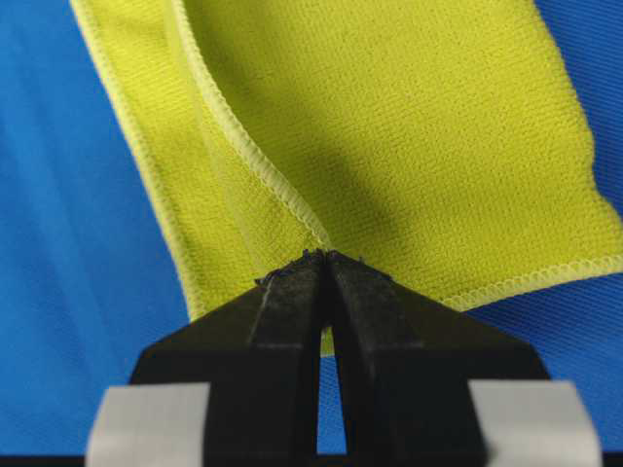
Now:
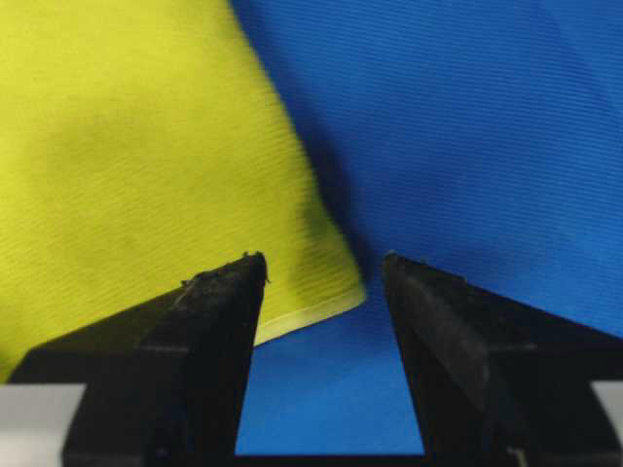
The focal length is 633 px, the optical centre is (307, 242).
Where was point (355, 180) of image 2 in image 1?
[620, 147]
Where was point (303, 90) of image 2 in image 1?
[578, 49]
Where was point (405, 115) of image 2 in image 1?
out of view
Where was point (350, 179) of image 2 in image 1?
[615, 145]
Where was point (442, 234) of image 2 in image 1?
out of view
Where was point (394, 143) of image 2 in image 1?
out of view
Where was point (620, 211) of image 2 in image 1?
out of view
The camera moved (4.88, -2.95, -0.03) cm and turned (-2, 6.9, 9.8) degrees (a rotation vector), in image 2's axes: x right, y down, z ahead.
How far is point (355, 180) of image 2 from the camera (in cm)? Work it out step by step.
In image 1: (620, 147)
Lens distortion: small
With the camera's turn undone = (620, 147) rotated by (2, -6.9, -9.8) degrees = (511, 86)
Shift in x = 511 - 355 = 156 px
Pixels from centre = 511 - 307 = 204 px
Depth = (focal length × move right - pixels from centre × move ahead) / shift = (633 × 4.88 - 204 × (-0.03)) / 156 = (3089.04 - (-6.12)) / 156 = 3095.16 / 156 = 19.8 cm
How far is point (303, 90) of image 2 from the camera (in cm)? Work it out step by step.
In image 1: (578, 49)
Lens distortion: small
With the camera's turn undone = (578, 49) rotated by (2, -6.9, -9.8) degrees = (458, -3)
Shift in x = 458 - 303 = 155 px
Pixels from centre = 458 - 307 = 151 px
Depth = (focal length × move right - pixels from centre × move ahead) / shift = (633 × 4.88 - 151 × (-0.03)) / 155 = (3089.04 - (-4.53)) / 155 = 3093.57 / 155 = 20.0 cm
